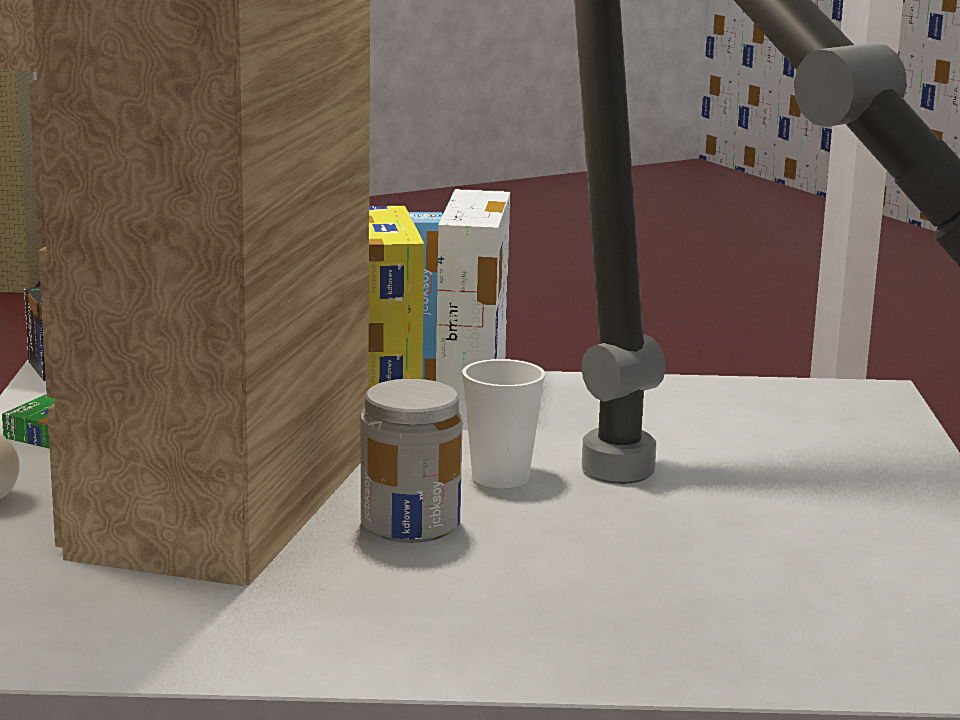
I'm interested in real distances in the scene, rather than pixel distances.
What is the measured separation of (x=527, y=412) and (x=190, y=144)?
1.466 ft

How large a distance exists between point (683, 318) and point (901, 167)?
10.297 ft

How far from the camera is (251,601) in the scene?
4.714ft

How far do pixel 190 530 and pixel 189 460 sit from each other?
2.42 inches

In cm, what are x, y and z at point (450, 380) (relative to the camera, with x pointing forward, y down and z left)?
(180.1, 2.1, 3.0)

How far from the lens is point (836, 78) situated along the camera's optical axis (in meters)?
1.240

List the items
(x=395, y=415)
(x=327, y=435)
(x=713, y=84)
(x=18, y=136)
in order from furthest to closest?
(x=713, y=84)
(x=18, y=136)
(x=327, y=435)
(x=395, y=415)

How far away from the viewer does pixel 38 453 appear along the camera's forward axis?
5.666ft

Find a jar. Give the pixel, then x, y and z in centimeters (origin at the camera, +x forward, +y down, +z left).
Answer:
(411, 460), at (152.1, 8.5, 5.8)

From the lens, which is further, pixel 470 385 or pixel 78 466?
pixel 470 385

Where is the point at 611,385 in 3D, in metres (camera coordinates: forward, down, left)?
(1.660, 0.024, -0.122)

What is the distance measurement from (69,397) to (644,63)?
4.686m

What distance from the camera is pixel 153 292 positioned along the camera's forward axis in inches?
55.20

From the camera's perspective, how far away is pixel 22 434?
174.9cm

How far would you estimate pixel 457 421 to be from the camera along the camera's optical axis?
1.539 meters

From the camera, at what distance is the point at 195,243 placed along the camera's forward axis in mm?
1380

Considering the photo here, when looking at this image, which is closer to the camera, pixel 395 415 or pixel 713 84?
pixel 395 415

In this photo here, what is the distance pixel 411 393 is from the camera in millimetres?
1549
